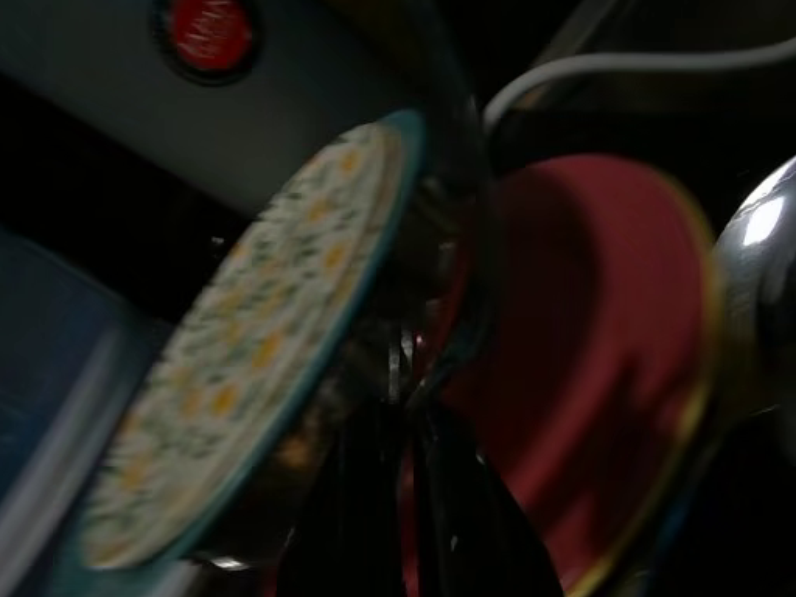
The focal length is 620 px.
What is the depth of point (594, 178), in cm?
22.9
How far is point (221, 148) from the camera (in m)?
0.302
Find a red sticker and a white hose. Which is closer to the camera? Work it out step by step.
Red sticker: at (212, 31), depth ≈ 27.3 cm
White hose: at (515, 94), depth ≈ 37.0 cm
Compare the depths: 27.3 < 37.0
Closer to the camera: red sticker
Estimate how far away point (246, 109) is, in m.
0.290
